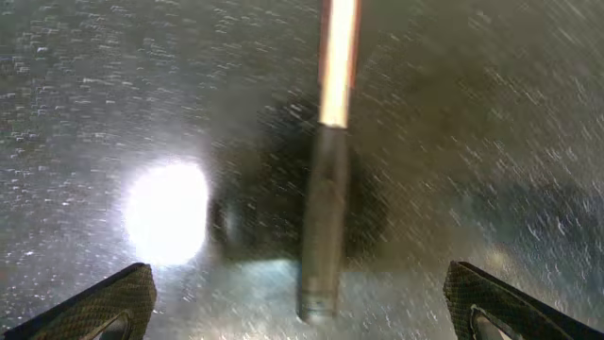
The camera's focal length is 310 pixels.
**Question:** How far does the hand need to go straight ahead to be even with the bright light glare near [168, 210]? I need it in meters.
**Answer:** 0.033

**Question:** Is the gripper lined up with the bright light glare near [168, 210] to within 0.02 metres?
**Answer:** Nope.

